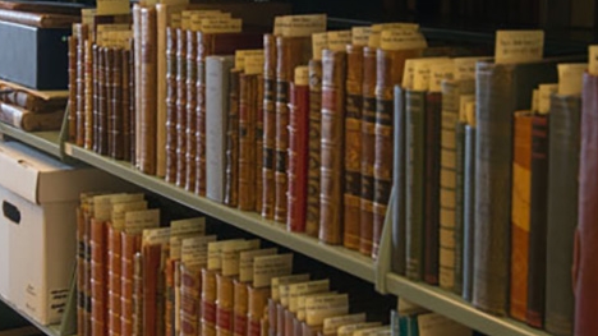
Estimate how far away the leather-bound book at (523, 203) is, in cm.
122.9
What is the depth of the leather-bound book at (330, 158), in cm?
152.1
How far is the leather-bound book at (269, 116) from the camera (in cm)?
165.1
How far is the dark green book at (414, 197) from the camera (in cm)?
136.0
